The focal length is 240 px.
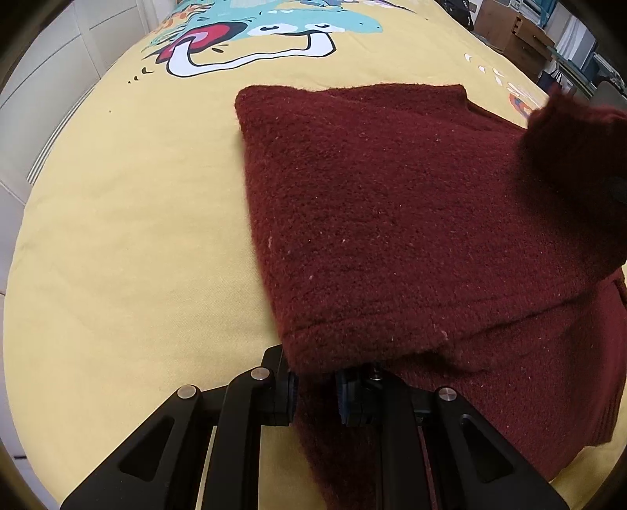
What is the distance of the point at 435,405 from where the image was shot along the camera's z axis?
6.4 centimetres

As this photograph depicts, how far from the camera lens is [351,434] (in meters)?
0.09

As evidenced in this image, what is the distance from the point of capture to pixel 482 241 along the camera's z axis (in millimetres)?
124

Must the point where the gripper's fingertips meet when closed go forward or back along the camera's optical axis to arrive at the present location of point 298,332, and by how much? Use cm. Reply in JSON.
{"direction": "back", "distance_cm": 4.7}

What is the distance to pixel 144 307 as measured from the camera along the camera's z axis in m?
0.11

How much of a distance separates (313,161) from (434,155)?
0.286 feet

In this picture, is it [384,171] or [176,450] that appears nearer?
[176,450]

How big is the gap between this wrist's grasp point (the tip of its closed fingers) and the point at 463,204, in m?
0.12

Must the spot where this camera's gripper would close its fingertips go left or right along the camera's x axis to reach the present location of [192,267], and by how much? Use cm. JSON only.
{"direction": "left", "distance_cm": 6.7}

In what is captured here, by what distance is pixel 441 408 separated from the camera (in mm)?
61

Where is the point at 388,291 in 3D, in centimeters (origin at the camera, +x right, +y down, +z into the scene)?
(2.9, 1.1, 9.3)

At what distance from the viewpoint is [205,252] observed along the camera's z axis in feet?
0.40

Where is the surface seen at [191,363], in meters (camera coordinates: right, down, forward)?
(-0.065, 0.052, 0.108)

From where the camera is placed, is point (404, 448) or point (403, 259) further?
point (403, 259)

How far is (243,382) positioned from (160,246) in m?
0.10

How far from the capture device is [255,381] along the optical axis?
7.4 cm

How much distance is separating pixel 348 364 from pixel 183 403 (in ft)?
0.19

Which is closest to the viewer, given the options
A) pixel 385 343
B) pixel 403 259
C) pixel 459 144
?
pixel 385 343

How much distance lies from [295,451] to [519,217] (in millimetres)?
224

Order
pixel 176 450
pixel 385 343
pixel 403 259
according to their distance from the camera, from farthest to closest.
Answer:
pixel 403 259 > pixel 385 343 > pixel 176 450

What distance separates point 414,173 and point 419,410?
12.7cm

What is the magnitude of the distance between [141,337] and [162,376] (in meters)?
0.03

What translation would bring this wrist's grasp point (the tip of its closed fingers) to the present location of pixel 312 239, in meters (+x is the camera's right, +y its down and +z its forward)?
(-0.001, -0.045, -0.031)

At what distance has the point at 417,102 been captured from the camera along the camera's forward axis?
0.16 metres

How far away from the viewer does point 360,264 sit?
0.10 metres

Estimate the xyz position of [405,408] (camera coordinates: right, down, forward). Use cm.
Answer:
(2.8, 4.4, 6.2)

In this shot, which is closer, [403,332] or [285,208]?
[403,332]
